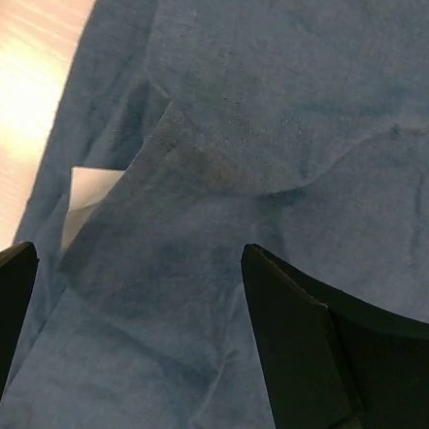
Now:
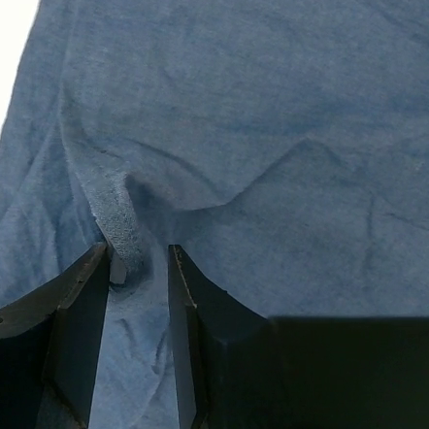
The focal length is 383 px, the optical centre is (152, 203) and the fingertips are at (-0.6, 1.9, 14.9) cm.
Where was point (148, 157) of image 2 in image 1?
[226, 132]
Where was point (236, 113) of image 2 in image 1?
[310, 92]
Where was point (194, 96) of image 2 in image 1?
[273, 71]
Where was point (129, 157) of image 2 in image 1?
[207, 130]
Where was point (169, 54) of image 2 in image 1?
[253, 24]
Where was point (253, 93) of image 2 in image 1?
[325, 74]
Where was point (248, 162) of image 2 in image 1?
[331, 141]
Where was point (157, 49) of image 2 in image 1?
[242, 17]
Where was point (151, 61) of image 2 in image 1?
[237, 29]
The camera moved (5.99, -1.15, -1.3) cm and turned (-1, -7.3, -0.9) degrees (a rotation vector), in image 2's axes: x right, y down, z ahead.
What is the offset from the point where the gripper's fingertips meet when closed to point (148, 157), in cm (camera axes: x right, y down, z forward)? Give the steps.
Match in image 1: (226, 132)
Lens distortion: small
Corrected for the turn = (226, 132) rotated by (1, 7.3, 0.9) degrees = (280, 124)
Disparity in x = 280 − 148 = 132 px
Pixels from centre = 280 − 152 = 128 px
Depth = (focal length × move right − pixels from centre × move ahead) ÷ disparity = (383 × 5.99 − 128 × (-1.3)) ÷ 132 = (2294.17 − (-166.4)) ÷ 132 = 2460.57 ÷ 132 = 18.6 cm
Right of the camera = (x − centre x) × depth ÷ focal length = (148 − 152) × 18.6 ÷ 383 = -0.2 cm
Down from the camera = (y − centre y) × depth ÷ focal length = (157 − 203) × 18.6 ÷ 383 = -2.2 cm
From the fingertips = (right, down, depth) − fingertips = (-0.2, -2.2, 18.6) − (-0.6, 1.9, 14.9) = (0.4, -4.1, 3.7) cm
Between the fingers? no
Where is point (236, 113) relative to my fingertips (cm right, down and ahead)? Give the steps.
Match in image 1: (310, 92)
Lens distortion: small
Corrected for the turn = (310, 92) rotated by (1, 7.3, 0.9) degrees = (374, 80)
Disparity in x = 374 − 236 = 138 px
Pixels from centre = 374 − 152 = 222 px
Depth = (focal length × move right − pixels from centre × move ahead) ÷ disparity = (383 × 5.99 − 222 × (-1.3)) ÷ 138 = (2294.17 − (-288.6)) ÷ 138 = 2582.77 ÷ 138 = 18.7 cm
Right of the camera = (x − centre x) × depth ÷ focal length = (236 − 152) × 18.7 ÷ 383 = 4.1 cm
Down from the camera = (y − centre y) × depth ÷ focal length = (113 − 203) × 18.7 ÷ 383 = -4.4 cm
From the fingertips = (right, down, depth) − fingertips = (4.1, -4.4, 18.7) − (-0.6, 1.9, 14.9) = (4.7, -6.3, 3.8) cm
Between the fingers? no
